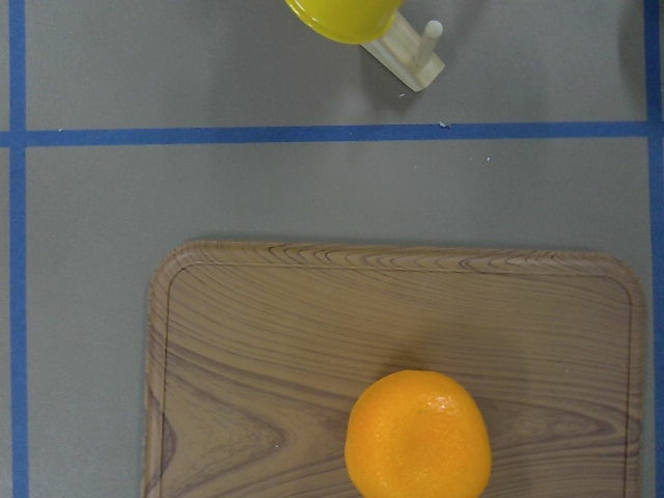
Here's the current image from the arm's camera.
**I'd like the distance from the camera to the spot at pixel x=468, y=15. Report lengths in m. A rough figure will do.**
roughly 0.31 m

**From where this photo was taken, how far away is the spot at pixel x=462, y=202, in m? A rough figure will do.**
roughly 0.30 m

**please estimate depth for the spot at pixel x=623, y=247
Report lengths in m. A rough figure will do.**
roughly 0.31 m

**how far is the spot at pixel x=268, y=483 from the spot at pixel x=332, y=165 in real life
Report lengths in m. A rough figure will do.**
roughly 0.20 m

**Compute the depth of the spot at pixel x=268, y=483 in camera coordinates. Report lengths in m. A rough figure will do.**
roughly 0.29 m

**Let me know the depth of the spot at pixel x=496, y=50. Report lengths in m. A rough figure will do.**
roughly 0.31 m

